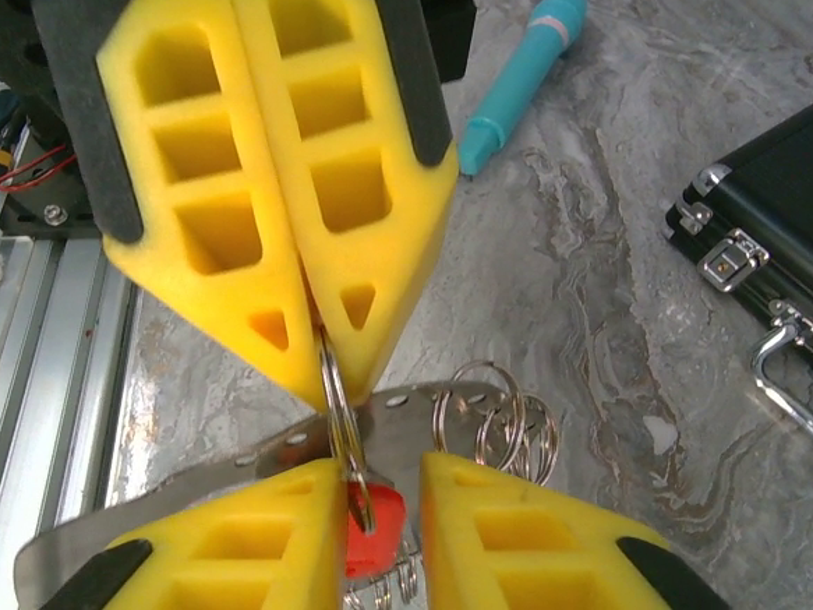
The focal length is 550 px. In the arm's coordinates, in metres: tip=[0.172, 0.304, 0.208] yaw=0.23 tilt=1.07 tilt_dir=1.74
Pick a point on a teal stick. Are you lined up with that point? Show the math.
Teal stick: at (523, 71)
Spot straight below the gripper: (341, 597)
Gap right in the image ~ 0.131 m
Gap up in the image ~ 0.353 m
Image right, in the arm's axes = (cos(yaw), sin(yaw)) = (cos(0.23), sin(0.23)) = (0.974, 0.228)
Image up, in the arm's axes = (-sin(yaw), cos(yaw)) = (-0.228, 0.974)
Move = gap right * image right + gap up * image up = 0.131 * (0.974, 0.228) + 0.353 * (-0.228, 0.974) = (0.047, 0.374) m
Target = tip + move = (0.172, 0.304) + (0.047, 0.374) = (0.219, 0.678) m
Length of the move = sqrt(0.047**2 + 0.374**2) = 0.377 m
Lined up (within 0.02 m)? 0.377 >= 0.02, so no
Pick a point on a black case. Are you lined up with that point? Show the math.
Black case: at (756, 212)
Spot straight below the gripper: (341, 597)
Gap right in the image ~ 0.235 m
Gap up in the image ~ 0.186 m
Image right, in the arm's axes = (cos(yaw), sin(yaw)) = (cos(0.23), sin(0.23)) = (0.974, 0.228)
Image up, in the arm's axes = (-sin(yaw), cos(yaw)) = (-0.228, 0.974)
Move = gap right * image right + gap up * image up = 0.235 * (0.974, 0.228) + 0.186 * (-0.228, 0.974) = (0.186, 0.235) m
Target = tip + move = (0.172, 0.304) + (0.186, 0.235) = (0.358, 0.539) m
Length of the move = sqrt(0.186**2 + 0.235**2) = 0.300 m
Lined up (within 0.02 m)? 0.300 >= 0.02, so no
